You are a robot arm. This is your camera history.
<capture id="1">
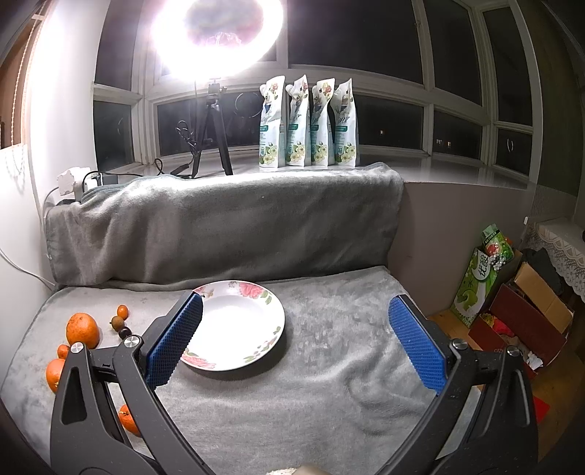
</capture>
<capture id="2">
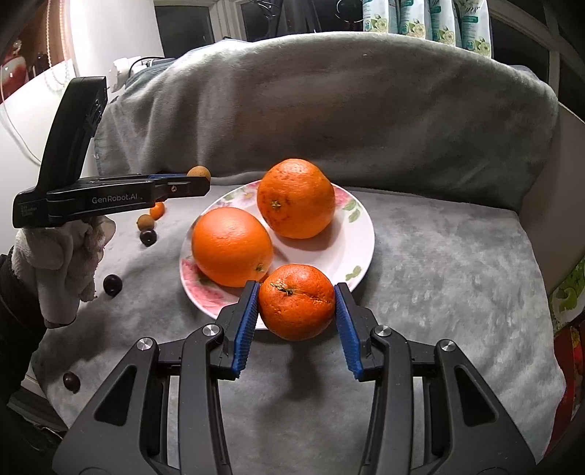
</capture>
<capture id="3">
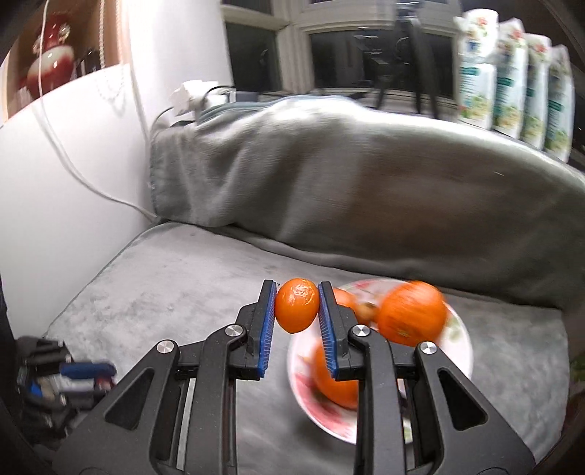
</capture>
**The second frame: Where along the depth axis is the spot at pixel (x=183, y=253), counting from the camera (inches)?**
7.7

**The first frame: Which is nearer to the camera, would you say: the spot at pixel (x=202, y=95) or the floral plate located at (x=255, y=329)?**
floral plate located at (x=255, y=329)

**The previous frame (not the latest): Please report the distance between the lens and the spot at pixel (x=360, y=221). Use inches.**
7.8

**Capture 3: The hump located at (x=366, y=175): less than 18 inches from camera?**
yes

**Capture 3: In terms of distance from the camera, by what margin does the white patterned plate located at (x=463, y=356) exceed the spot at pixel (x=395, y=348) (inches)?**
2.9

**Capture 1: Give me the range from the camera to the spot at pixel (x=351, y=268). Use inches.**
17.4

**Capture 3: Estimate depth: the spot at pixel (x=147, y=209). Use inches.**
17.5

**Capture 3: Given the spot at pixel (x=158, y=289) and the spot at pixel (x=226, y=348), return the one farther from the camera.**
spot at pixel (x=158, y=289)

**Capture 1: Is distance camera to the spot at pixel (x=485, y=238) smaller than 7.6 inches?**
no

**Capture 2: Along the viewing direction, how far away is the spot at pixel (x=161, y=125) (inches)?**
10.9

